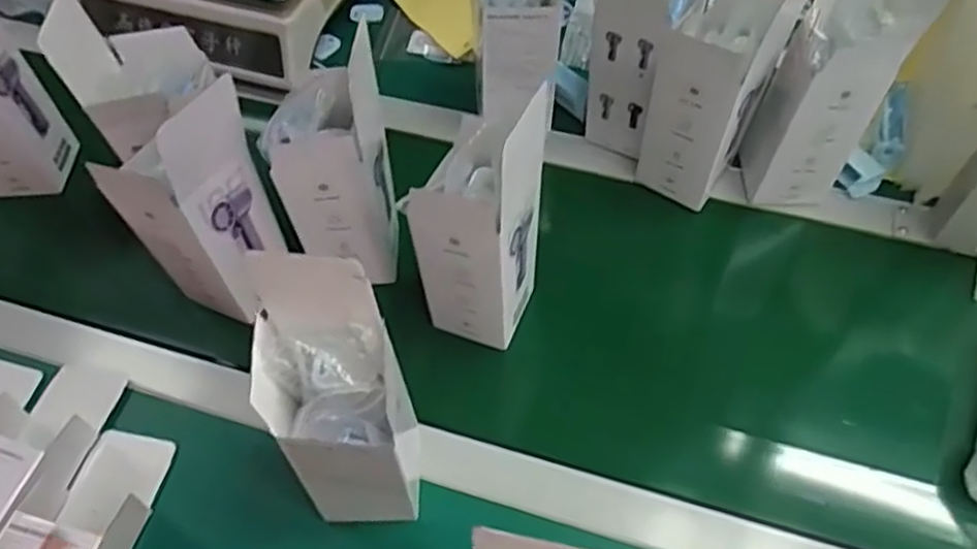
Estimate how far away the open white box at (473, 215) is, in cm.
54.9
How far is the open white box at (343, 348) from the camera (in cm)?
47.6
